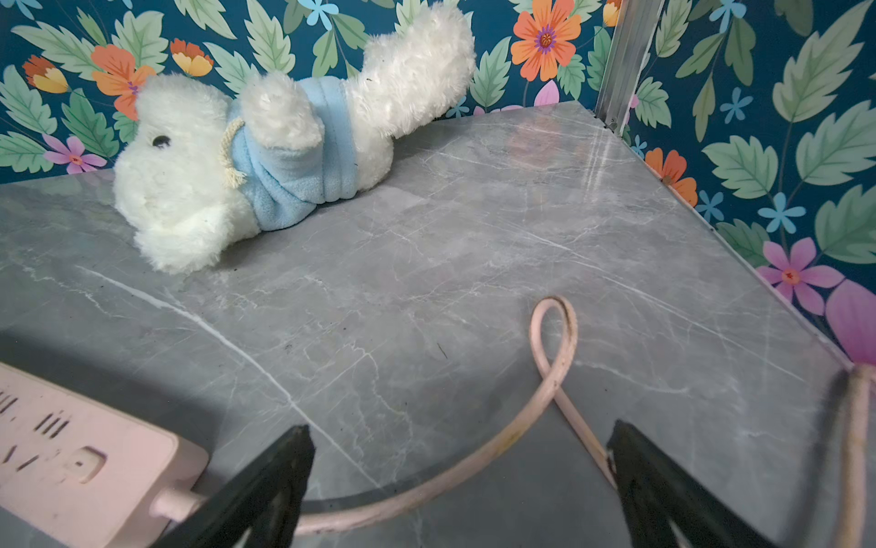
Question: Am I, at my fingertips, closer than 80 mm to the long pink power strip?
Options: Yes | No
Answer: No

